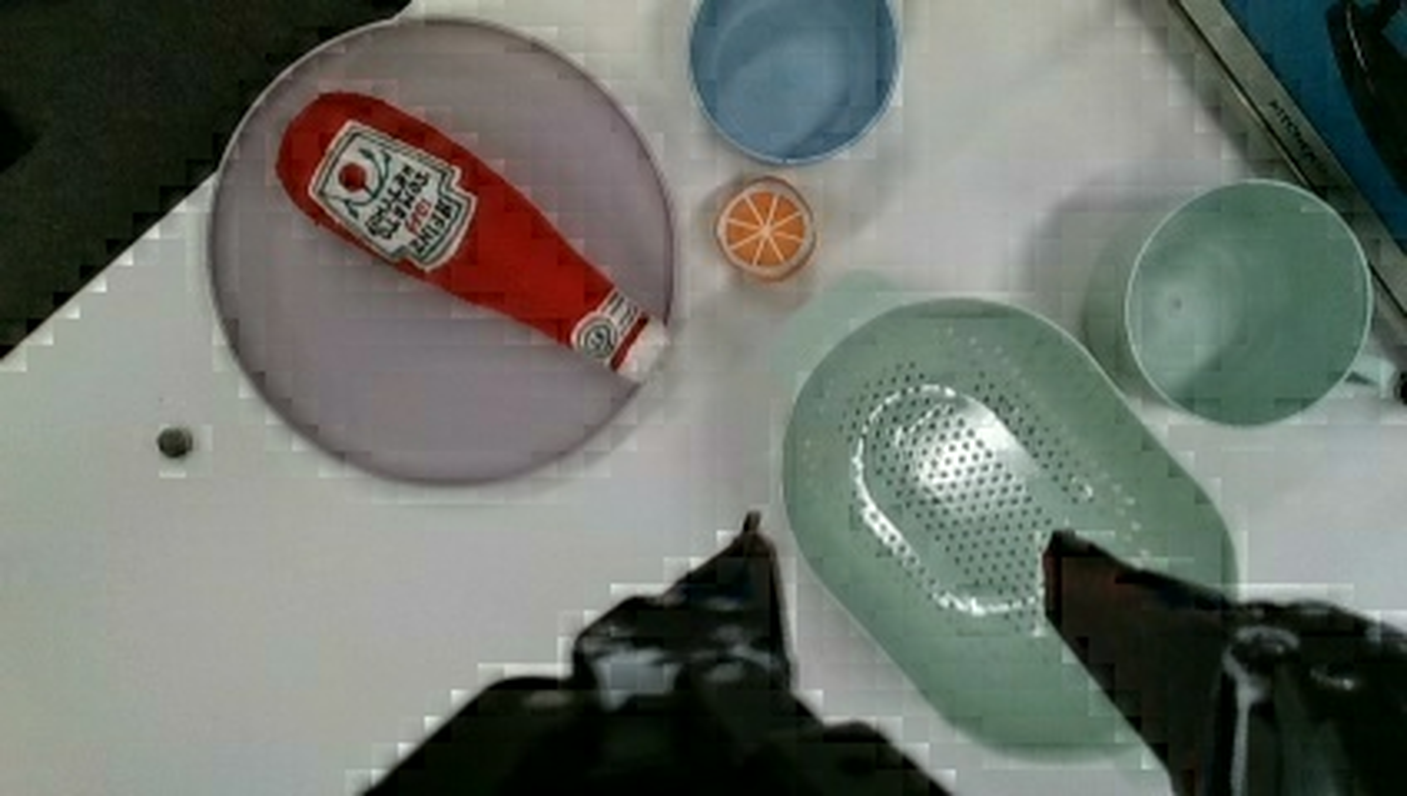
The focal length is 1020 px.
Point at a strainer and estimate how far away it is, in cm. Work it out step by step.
Position in the image: (970, 442)
Edge pixels: (859, 621), (1116, 396)
Size in pixels = √((1116 - 859)² + (621 - 396)²) = 342 px
True size ≈ 17.2 cm
Depth = focal length · true size / size in pixels = 1020 · 17.2 / 342 = 51.3 cm
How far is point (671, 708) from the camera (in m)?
0.11
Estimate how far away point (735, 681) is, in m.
0.11
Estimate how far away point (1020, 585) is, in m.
0.55
